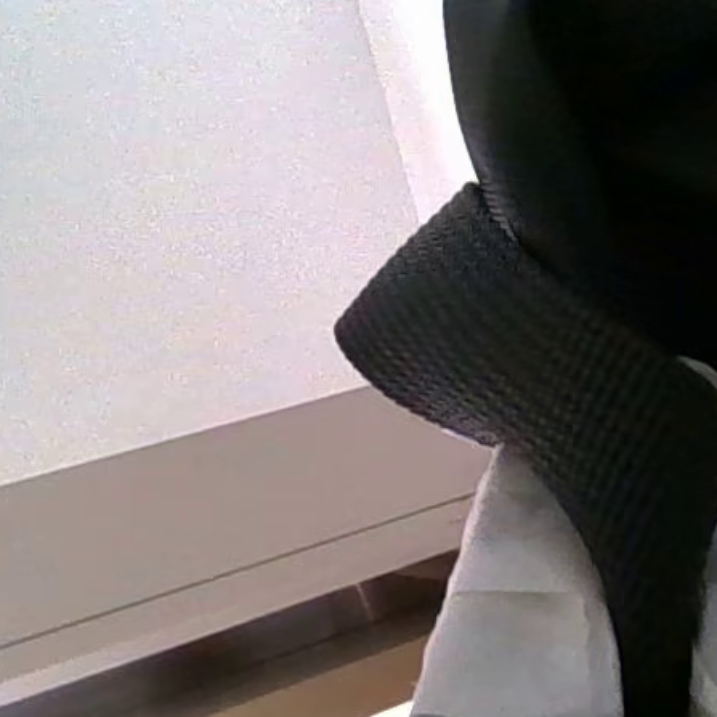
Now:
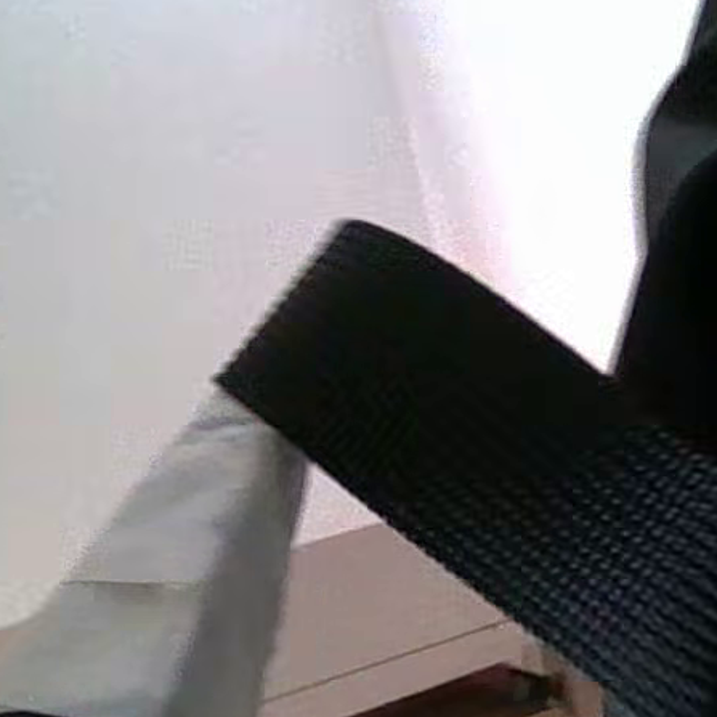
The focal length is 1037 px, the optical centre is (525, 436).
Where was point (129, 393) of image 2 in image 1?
[84, 265]
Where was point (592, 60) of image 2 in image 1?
out of view
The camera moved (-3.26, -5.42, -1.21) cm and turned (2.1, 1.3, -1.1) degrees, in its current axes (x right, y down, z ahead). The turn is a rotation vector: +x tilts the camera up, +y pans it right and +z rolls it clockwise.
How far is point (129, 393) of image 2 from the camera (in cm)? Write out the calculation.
In image 1: (84, 265)
Lens distortion: small
Without the rotation = (84, 265) rotated by (-2.1, -1.3, 1.1) degrees = (62, 294)
Parallax in y = 294 - 393 = -99 px
Pixels from centre = 294 - 436 = -142 px
Depth = (focal length × move down - pixels from centre × move ahead) / parallax = (1037 × (-5.42) - (-142) × (-1.21)) / (-99) = (-5620.54 - 171.82) / (-99) = -5792.36 / (-99) = 58.5 cm
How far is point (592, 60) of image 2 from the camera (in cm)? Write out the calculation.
In image 1: out of view, so can't triangulate
Estimated depth ≈ 40.7 cm
